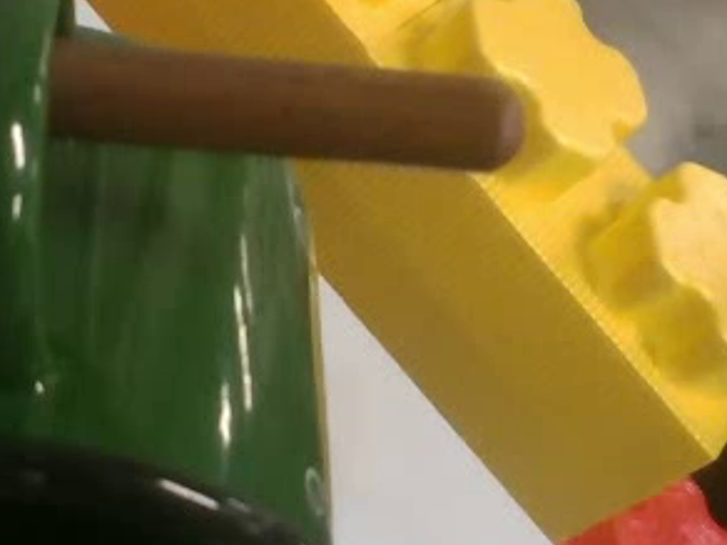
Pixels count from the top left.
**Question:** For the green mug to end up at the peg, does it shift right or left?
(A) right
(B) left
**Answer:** A

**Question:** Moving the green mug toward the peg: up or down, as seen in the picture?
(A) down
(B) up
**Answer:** B

